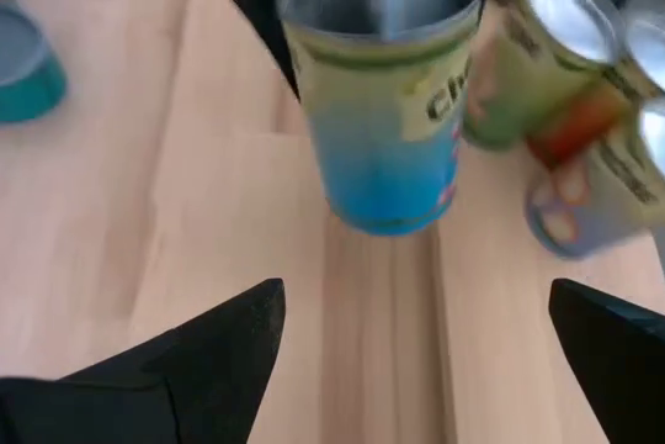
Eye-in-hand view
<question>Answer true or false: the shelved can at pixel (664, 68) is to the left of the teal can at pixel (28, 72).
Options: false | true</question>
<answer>false</answer>
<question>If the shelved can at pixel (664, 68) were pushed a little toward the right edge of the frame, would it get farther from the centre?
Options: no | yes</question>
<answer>yes</answer>
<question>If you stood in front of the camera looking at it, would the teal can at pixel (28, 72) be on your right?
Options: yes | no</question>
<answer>yes</answer>
